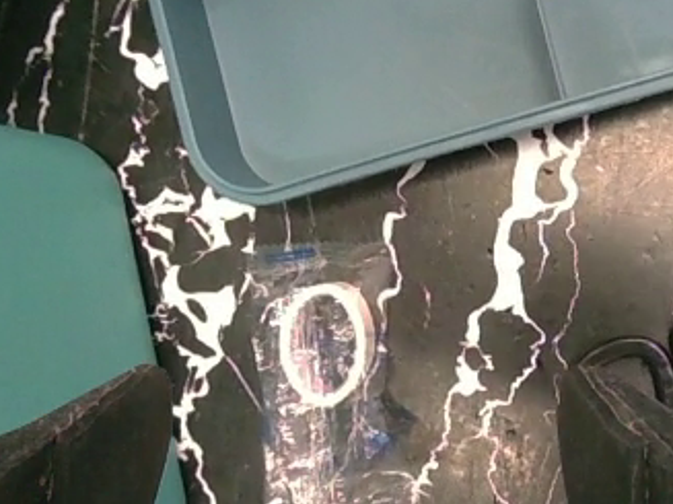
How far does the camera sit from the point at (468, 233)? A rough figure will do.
approximately 25 centimeters

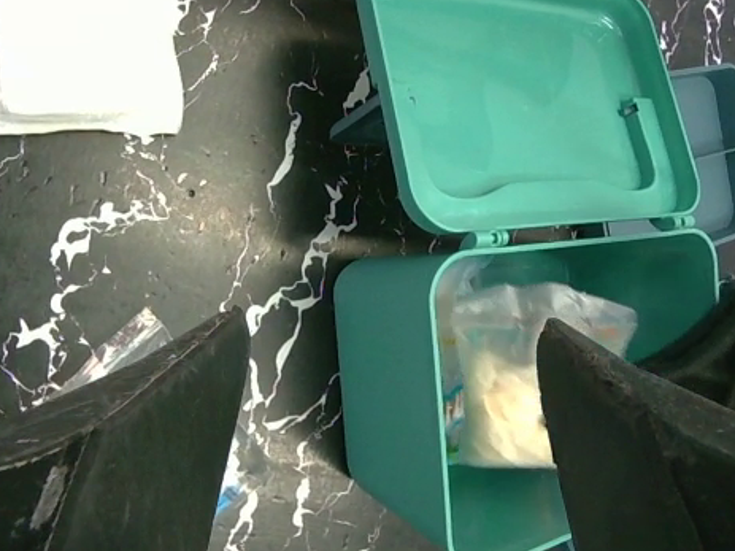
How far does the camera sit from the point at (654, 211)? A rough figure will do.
approximately 37 centimeters

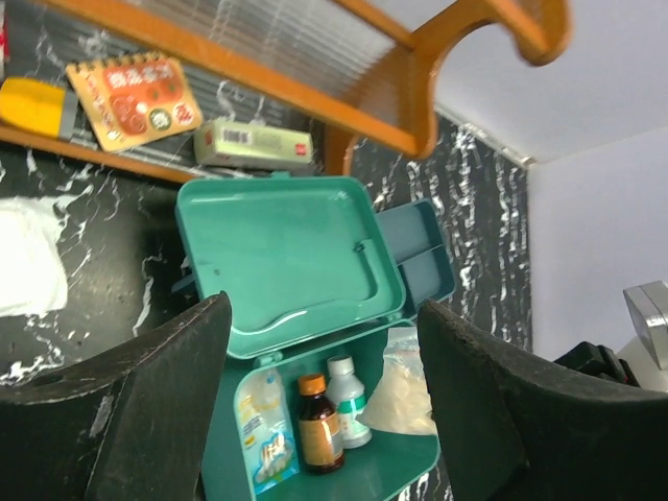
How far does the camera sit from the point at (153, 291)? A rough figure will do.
approximately 39 centimeters

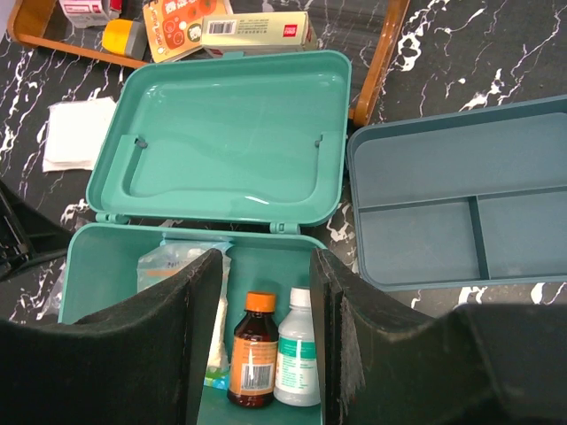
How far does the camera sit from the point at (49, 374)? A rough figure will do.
approximately 4 centimeters

